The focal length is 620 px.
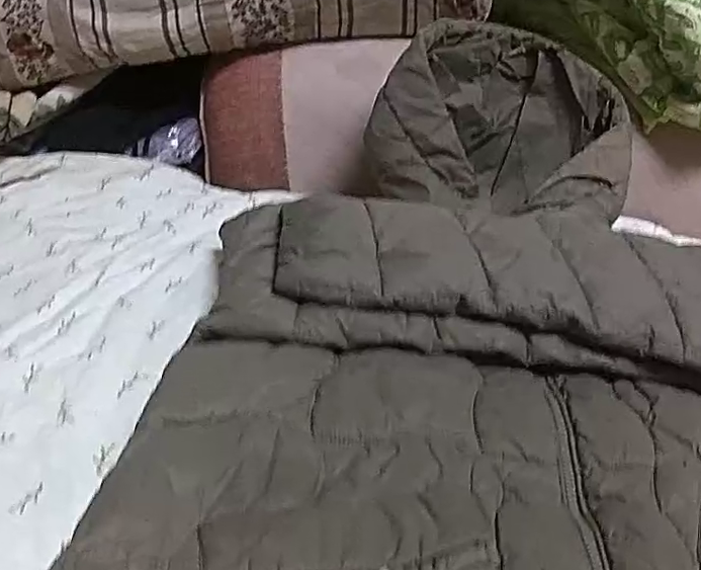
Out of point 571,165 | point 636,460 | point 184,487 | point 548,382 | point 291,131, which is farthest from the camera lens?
point 291,131

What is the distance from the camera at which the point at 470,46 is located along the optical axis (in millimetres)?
634

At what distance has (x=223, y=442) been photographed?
319 mm

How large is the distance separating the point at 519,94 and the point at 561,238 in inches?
10.77

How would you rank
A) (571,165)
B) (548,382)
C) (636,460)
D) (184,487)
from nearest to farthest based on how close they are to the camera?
(184,487) < (636,460) < (548,382) < (571,165)

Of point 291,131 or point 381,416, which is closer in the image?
point 381,416

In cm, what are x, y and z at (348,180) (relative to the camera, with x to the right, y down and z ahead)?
(0.1, -12.4, 73.9)

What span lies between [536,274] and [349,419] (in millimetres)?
178

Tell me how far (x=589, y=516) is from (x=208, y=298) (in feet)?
1.151

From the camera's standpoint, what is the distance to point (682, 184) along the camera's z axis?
729mm

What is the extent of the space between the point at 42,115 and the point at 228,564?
2.260ft

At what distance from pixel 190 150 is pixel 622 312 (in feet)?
1.891

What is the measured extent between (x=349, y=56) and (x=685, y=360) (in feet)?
1.687

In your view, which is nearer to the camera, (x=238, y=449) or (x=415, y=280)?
(x=238, y=449)

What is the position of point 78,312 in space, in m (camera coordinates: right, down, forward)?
(-0.222, 0.016, 0.480)

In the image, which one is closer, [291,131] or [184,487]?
[184,487]

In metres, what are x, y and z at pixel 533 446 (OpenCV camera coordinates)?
(0.106, 0.085, 0.337)

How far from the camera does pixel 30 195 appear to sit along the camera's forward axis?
2.197 feet

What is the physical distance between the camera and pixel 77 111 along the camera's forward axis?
2.512 feet

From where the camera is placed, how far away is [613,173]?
0.615 m

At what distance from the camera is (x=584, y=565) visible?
25.9 cm

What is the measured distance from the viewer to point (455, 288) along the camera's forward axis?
0.415 metres

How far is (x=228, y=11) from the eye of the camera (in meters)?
0.681
